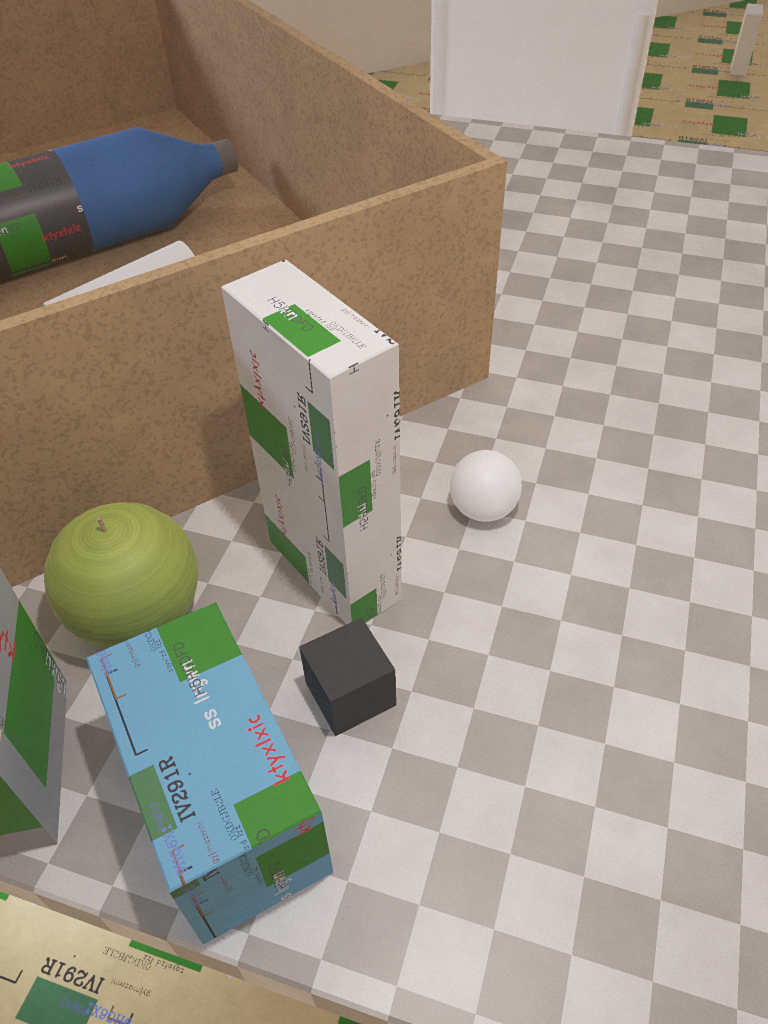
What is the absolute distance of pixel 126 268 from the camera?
61.7 centimetres

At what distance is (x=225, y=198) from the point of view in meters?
0.835

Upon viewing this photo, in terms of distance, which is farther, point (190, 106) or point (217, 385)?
point (190, 106)

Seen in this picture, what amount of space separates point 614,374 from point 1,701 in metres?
0.479

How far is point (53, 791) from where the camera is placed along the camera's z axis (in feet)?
1.379

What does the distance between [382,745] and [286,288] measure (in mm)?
238

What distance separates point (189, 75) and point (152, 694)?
76.0 centimetres

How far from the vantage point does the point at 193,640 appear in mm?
405

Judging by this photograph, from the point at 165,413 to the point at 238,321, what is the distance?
0.389ft

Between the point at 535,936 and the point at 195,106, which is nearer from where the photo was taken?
the point at 535,936

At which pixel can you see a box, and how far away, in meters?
(322, 434), 0.387 meters

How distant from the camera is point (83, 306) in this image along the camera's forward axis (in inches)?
16.87

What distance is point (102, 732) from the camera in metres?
0.454

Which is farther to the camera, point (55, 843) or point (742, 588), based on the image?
point (742, 588)

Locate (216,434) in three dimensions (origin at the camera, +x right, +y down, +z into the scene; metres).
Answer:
(-0.106, -0.049, 0.532)

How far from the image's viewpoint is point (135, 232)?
29.93 inches

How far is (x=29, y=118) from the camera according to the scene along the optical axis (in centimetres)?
90.3

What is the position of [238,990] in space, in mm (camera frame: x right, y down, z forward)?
(-209, 688, 1211)
